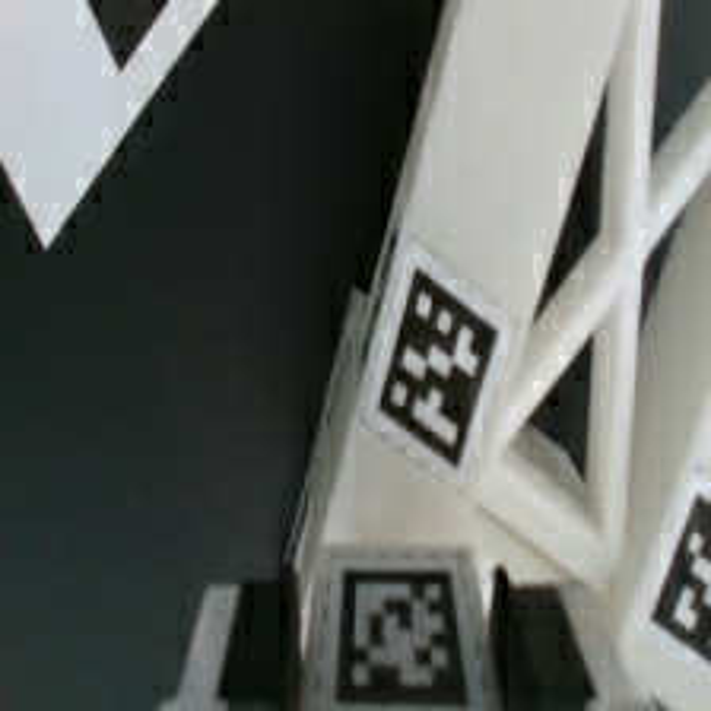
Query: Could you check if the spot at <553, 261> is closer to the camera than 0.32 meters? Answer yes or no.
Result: yes
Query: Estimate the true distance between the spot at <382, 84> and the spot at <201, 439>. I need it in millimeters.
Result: ~115 millimeters
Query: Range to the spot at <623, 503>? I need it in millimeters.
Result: ~124 millimeters
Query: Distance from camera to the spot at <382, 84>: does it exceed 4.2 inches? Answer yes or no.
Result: yes
